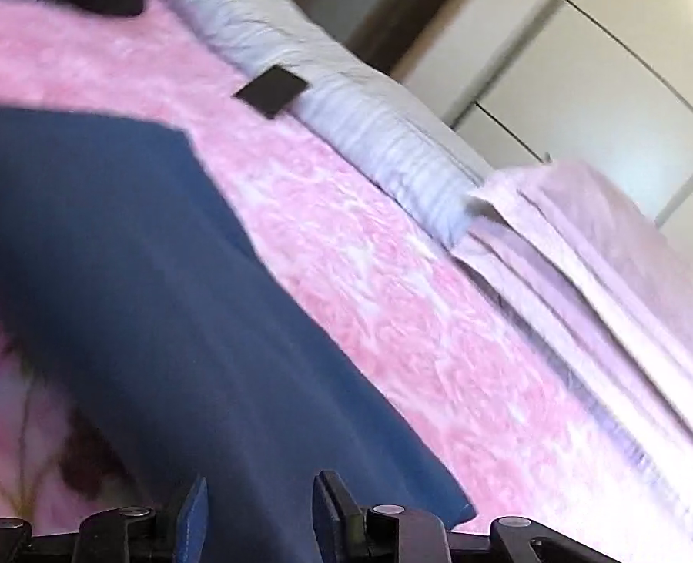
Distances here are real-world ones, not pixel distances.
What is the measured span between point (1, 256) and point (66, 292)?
0.121 ft

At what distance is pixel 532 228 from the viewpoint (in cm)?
85.5

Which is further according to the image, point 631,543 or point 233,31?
point 233,31

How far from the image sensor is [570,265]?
2.722ft

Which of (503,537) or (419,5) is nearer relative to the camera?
(503,537)

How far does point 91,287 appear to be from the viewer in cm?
21.5

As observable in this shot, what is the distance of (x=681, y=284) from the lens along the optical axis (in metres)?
0.850

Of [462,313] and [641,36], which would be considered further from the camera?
[641,36]

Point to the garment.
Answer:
[148, 307]

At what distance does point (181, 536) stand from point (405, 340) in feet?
1.580

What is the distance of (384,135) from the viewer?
3.158 ft

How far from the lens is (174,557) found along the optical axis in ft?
0.252

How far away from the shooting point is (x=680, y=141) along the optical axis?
74.47 inches

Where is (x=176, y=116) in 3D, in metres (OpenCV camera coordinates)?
(-0.190, -0.194, 0.615)

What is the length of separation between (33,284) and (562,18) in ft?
7.570

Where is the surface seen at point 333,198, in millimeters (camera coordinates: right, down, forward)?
(-17, -113, 764)

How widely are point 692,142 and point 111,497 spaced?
2316 millimetres

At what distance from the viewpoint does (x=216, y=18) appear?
3.247 feet
